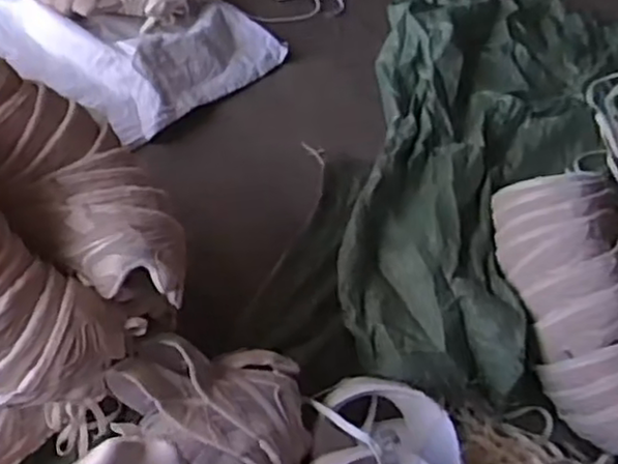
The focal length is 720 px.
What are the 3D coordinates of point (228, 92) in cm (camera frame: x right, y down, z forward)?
(-15.2, -25.6, 132.4)

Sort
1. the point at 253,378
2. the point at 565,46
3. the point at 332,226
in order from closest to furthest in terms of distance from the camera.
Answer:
the point at 253,378
the point at 332,226
the point at 565,46

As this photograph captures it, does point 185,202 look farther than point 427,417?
Yes

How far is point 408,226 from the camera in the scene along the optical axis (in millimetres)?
1126

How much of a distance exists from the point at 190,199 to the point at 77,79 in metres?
0.339

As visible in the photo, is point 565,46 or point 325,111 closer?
point 325,111

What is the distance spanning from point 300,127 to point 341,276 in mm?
357

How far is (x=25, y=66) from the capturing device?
1.288 meters

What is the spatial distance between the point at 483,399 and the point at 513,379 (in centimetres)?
4.7

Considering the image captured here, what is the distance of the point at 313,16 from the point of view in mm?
1531

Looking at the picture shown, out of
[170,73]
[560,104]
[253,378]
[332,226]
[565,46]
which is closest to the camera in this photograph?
[253,378]

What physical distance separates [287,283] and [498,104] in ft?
1.922

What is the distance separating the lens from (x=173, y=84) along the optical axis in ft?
4.143

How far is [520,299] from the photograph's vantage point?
1059mm

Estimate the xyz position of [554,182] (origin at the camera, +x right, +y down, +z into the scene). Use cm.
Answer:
(36.1, -7.3, 114.7)

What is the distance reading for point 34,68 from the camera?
1289 millimetres

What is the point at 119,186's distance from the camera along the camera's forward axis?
76.2cm

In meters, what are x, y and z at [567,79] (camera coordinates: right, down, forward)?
(0.512, -0.306, 1.551)

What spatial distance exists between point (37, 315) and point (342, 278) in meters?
0.481

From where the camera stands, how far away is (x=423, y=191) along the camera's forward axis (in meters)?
1.192

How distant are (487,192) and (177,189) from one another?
1.654ft

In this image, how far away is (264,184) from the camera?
120.4 cm

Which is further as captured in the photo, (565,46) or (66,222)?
(565,46)
